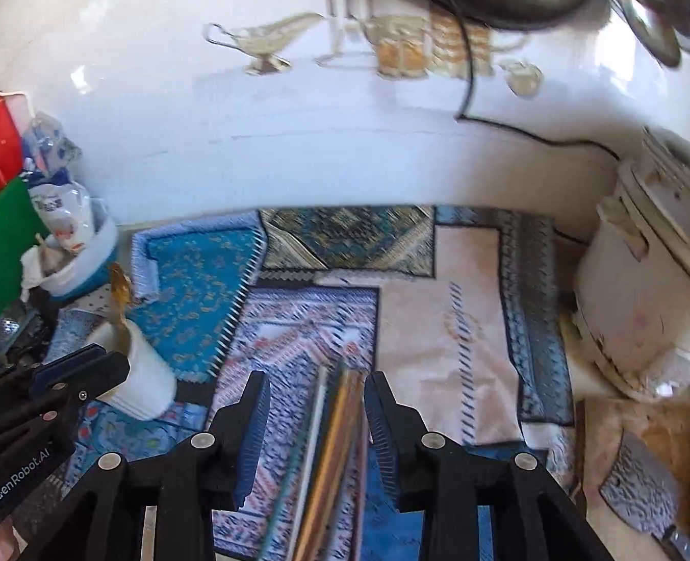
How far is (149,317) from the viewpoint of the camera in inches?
15.16

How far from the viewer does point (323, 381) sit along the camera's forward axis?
0.315 m

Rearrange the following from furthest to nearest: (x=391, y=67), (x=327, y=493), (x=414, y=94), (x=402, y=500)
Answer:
(x=414, y=94)
(x=391, y=67)
(x=327, y=493)
(x=402, y=500)

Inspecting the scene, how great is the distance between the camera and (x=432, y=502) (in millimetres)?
55

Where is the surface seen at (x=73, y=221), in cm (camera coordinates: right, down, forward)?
(-39.5, -9.8, 33.1)

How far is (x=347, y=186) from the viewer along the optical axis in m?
0.400

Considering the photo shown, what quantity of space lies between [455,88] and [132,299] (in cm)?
52.6

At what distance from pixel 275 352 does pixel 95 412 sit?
26.2 cm

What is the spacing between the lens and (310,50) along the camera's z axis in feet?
0.881

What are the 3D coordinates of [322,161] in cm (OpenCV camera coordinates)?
(-2.6, -14.9, 37.6)

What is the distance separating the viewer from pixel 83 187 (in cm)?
32.9

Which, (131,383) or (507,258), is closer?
(131,383)

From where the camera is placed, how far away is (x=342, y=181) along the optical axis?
1.292 ft

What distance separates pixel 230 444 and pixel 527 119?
400 millimetres

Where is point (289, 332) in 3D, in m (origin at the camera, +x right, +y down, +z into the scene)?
(-0.064, 0.061, 0.359)

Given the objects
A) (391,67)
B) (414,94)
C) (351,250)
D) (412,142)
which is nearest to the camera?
(391,67)

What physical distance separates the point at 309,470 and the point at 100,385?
206 millimetres

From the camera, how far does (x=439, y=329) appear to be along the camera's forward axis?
0.351 metres

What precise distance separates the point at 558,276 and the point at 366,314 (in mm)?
261

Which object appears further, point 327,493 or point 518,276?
point 518,276

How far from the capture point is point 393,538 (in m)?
0.207

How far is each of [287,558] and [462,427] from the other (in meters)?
0.210

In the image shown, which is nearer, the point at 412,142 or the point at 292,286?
the point at 412,142
